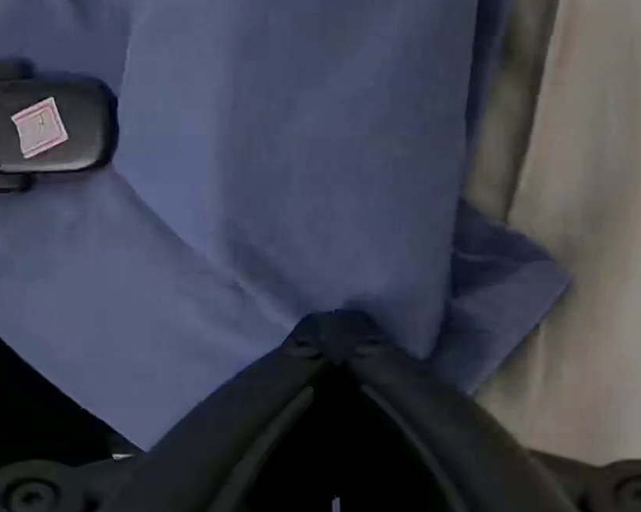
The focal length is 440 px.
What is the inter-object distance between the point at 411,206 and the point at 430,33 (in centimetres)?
4.4

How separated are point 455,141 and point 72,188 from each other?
0.142 m

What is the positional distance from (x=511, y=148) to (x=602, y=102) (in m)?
0.029

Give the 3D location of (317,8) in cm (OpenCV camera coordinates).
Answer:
(-0.1, -6.2, 9.9)

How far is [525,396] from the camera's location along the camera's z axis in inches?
4.63

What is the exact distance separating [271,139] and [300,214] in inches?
0.82

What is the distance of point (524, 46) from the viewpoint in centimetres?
10.6

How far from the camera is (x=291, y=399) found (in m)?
0.083

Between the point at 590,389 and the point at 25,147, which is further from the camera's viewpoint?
the point at 25,147

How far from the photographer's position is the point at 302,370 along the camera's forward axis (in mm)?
89

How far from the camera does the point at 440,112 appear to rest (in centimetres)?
10.3

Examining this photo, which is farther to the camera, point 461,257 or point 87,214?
point 87,214

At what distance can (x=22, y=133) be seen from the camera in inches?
5.51

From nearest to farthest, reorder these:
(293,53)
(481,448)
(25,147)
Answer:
(481,448) < (293,53) < (25,147)

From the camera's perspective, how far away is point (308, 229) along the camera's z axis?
0.373 feet

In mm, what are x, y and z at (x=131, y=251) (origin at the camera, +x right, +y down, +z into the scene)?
(-67, 1, 150)

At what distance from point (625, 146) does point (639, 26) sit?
3.5 centimetres

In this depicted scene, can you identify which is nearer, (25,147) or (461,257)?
(461,257)

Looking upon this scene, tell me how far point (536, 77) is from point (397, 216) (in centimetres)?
5.6

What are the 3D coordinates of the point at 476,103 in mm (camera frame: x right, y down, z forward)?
(43, -40, 109)

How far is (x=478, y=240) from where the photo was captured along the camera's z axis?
0.373 ft

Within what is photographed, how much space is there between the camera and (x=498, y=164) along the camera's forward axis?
4.51 inches

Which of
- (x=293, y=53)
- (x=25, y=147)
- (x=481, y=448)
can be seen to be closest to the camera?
(x=481, y=448)
